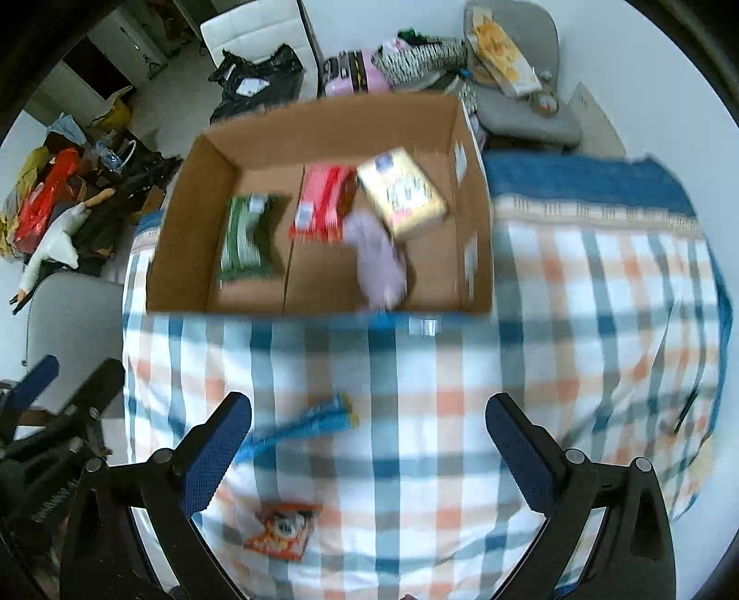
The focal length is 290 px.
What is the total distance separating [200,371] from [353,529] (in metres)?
0.280

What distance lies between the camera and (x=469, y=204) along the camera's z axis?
260 mm

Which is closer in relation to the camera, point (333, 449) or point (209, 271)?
point (333, 449)

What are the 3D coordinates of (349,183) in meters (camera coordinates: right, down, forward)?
(-0.022, -0.161, 0.327)

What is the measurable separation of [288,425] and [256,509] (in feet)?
0.437

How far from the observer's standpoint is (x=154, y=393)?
1.059ft

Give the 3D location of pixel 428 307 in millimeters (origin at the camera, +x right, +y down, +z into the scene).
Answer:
(66, -6, 304)

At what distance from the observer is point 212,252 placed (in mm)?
348

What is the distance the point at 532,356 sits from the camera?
0.920 ft

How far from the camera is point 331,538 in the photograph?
27.0cm

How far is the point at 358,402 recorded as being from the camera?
0.299m

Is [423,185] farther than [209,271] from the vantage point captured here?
No

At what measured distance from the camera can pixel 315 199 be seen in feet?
1.045

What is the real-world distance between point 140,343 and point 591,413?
0.649m

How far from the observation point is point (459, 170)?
28.1 cm

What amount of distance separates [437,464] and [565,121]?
111.9 cm

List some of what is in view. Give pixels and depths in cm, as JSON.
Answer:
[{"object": "green crinkled packet", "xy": [245, 240], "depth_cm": 30.1}, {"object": "open brown cardboard box", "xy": [185, 231], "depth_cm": 29.2}, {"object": "pale purple cloth", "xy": [379, 259], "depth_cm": 27.7}, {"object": "yellow tissue pack", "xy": [402, 194], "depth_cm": 28.1}, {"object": "red packet", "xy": [324, 203], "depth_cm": 31.5}, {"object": "small orange snack packet", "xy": [282, 531], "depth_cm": 23.8}]

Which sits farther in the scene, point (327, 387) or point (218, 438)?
point (327, 387)
